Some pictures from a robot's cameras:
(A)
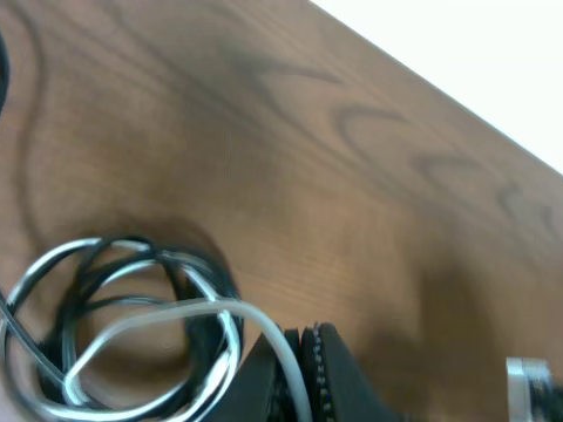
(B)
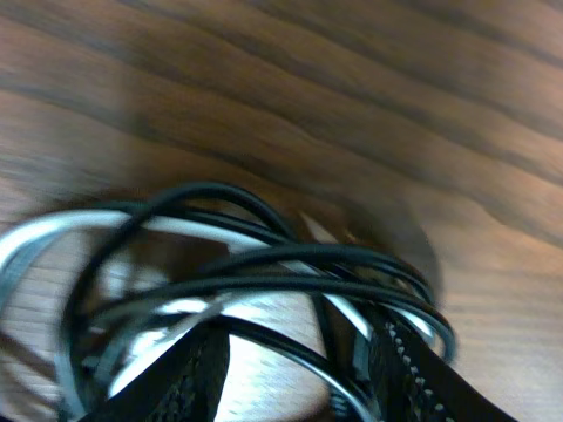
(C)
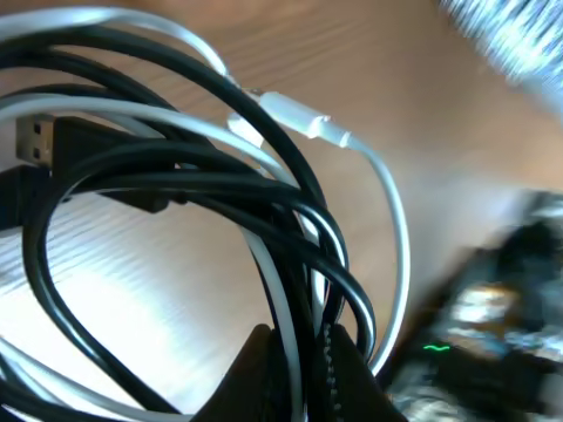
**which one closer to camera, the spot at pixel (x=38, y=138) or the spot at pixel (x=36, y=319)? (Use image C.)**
the spot at pixel (x=38, y=138)

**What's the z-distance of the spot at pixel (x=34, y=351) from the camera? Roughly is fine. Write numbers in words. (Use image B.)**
eleven centimetres

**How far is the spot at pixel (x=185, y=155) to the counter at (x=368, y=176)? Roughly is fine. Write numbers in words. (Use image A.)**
seventeen centimetres

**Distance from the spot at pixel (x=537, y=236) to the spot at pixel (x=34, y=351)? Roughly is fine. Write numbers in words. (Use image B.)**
fifteen centimetres

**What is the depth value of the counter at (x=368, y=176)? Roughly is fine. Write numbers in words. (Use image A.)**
thirty-five centimetres

